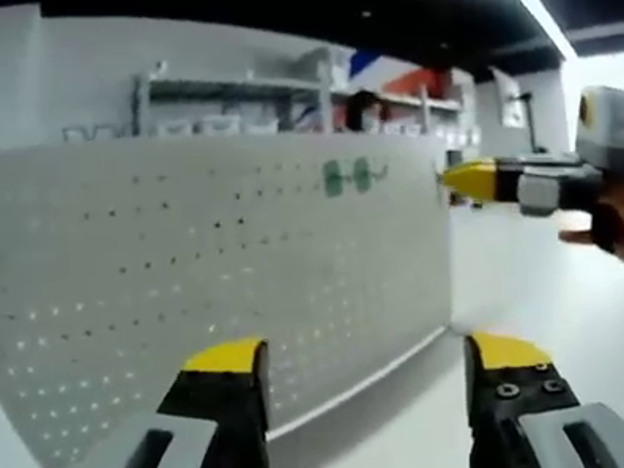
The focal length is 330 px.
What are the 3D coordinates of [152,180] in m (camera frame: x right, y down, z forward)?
(-0.148, -0.044, 0.281)

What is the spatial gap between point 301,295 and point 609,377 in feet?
1.486

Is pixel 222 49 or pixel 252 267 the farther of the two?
pixel 222 49

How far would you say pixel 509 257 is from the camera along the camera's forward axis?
921mm

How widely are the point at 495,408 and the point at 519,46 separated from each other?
5.563 metres

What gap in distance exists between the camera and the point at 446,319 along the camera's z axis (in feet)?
1.980

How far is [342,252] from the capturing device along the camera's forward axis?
1.395 feet

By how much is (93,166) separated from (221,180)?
0.129 meters

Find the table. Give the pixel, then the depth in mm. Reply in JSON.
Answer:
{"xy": [546, 319], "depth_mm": 524}

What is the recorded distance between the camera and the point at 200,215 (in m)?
0.313

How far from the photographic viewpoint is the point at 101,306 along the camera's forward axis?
0.260 metres

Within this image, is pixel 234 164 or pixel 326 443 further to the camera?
pixel 326 443

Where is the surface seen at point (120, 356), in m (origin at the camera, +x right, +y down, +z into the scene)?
(-0.187, 0.124, 0.272)

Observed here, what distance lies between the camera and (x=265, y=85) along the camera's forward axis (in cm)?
247.0

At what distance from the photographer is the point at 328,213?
0.407 meters

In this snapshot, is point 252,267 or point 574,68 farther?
point 574,68

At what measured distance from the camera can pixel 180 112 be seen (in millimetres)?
2454

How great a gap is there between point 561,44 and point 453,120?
196.4 cm
